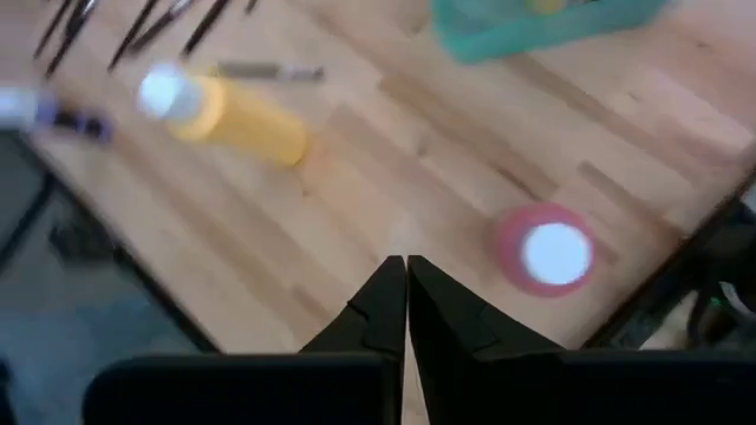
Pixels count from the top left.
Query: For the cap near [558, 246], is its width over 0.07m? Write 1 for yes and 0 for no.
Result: 0
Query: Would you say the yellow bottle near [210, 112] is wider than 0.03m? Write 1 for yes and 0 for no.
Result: 1
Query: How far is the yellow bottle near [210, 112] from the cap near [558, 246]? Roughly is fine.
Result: About 0.22m apart.
